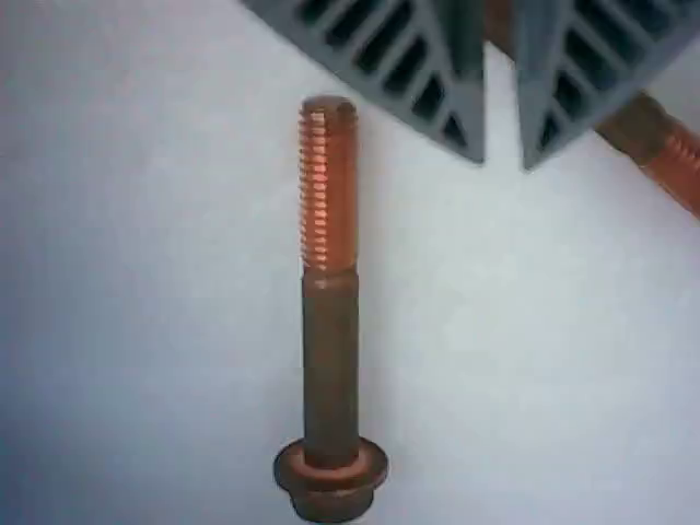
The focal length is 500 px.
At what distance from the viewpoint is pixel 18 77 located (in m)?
0.21

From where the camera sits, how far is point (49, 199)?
0.697 ft

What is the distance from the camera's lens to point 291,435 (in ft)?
0.69

